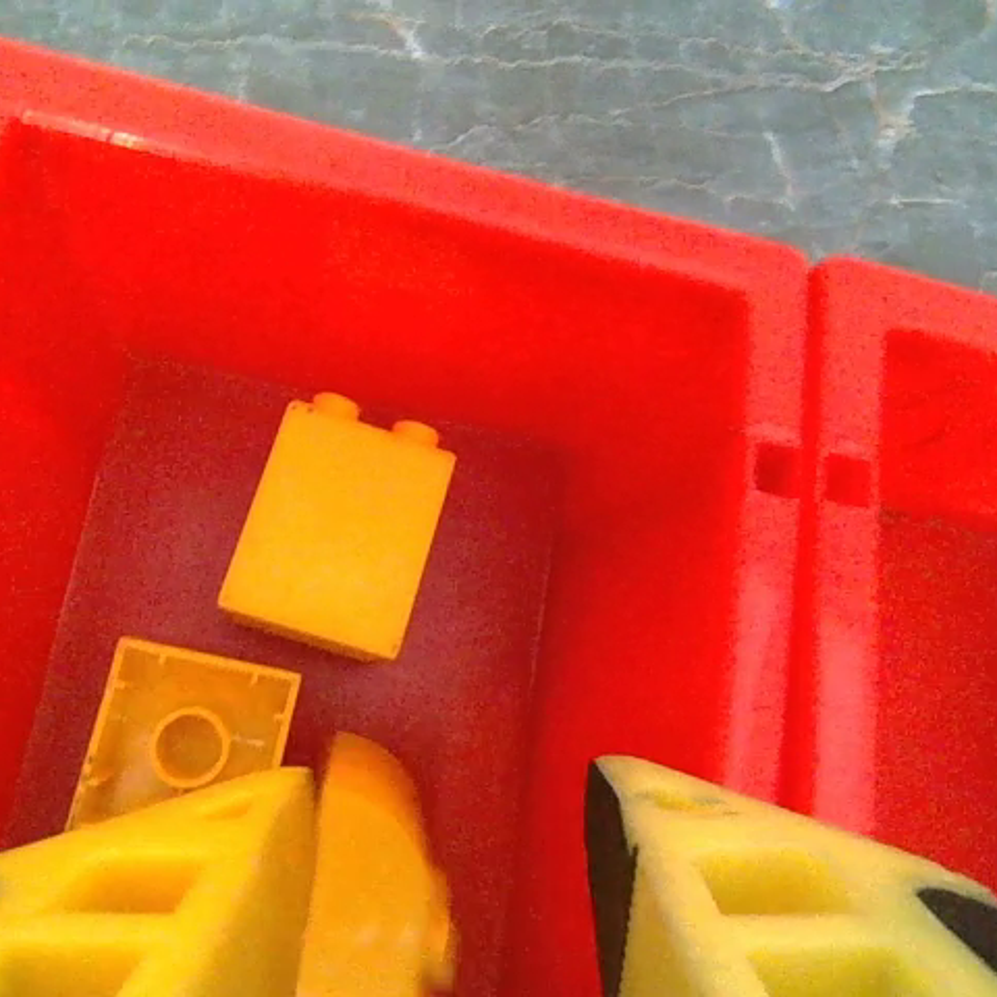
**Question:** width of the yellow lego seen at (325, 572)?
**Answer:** About 0.031m

